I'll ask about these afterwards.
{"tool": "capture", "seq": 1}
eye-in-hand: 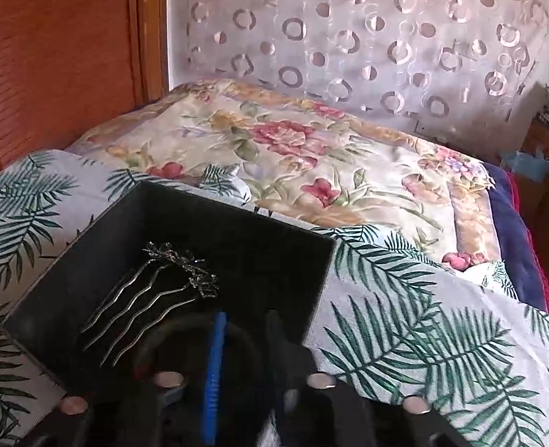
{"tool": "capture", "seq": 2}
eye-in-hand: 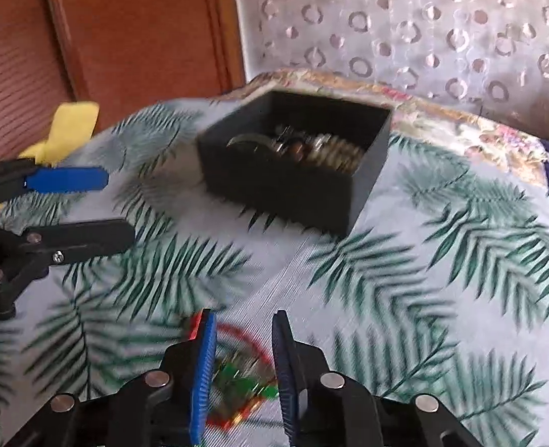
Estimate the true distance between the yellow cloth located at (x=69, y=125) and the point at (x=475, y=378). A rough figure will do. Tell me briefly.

That's roughly 758 mm.

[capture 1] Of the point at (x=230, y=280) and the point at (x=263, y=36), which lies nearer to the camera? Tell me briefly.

the point at (x=230, y=280)

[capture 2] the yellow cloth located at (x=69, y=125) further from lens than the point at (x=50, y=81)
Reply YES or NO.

NO.

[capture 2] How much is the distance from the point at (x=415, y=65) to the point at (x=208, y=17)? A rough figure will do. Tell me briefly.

Straight line: 1298 mm.

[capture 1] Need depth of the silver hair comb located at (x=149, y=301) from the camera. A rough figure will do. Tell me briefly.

Roughly 172 mm from the viewpoint.

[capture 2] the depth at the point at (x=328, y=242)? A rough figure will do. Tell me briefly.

Somewhere near 217 mm.

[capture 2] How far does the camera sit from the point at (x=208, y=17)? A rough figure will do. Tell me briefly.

Close to 1111 mm.

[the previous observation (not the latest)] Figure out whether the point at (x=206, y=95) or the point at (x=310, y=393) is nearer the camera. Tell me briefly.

The point at (x=310, y=393), I think.

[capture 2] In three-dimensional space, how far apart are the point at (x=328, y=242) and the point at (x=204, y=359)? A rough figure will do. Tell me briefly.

Close to 144 mm.

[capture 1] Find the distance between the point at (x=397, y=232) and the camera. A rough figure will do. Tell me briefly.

Somewhere near 680 mm.

